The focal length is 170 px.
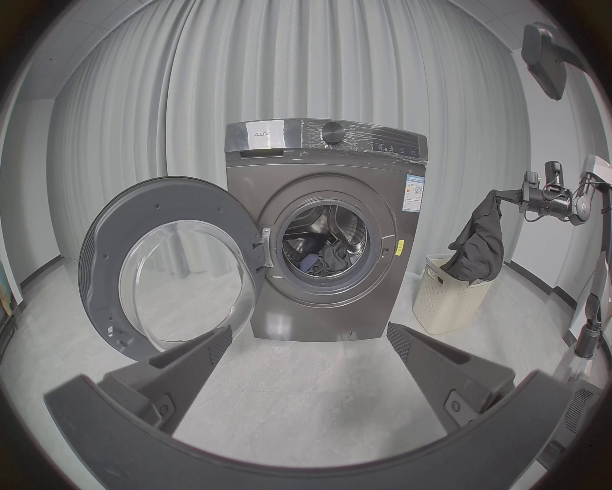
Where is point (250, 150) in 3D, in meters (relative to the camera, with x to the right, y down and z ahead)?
(-0.145, -0.247, 0.389)

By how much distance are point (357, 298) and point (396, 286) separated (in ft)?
0.513

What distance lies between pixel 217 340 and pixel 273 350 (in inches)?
27.69

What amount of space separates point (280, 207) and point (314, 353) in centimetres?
60.9

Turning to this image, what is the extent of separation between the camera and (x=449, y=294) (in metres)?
0.565

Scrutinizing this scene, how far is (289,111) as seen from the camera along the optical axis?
30.28 inches

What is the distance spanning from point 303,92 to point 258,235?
0.926m

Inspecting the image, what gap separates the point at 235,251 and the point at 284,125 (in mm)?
352

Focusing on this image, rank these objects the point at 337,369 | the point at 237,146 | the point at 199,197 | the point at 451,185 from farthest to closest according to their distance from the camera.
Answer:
the point at 451,185
the point at 337,369
the point at 237,146
the point at 199,197

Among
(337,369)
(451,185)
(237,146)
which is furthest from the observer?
(451,185)

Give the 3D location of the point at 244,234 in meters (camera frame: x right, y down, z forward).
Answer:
(-0.156, -0.023, 0.406)

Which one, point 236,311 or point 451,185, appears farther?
point 451,185

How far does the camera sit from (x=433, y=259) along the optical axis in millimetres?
760

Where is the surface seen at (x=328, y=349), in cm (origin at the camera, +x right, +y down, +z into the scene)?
(10.1, 46.6, 65.3)

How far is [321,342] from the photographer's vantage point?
685mm

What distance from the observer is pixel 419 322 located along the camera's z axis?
75.2 centimetres

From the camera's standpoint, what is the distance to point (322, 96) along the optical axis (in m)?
0.743

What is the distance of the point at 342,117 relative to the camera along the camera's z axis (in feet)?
2.725

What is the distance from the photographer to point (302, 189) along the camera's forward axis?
451 mm

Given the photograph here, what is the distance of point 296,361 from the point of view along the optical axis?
1.963ft

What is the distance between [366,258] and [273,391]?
23.16 inches

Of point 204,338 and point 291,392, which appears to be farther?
point 291,392

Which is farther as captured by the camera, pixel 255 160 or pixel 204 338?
pixel 255 160
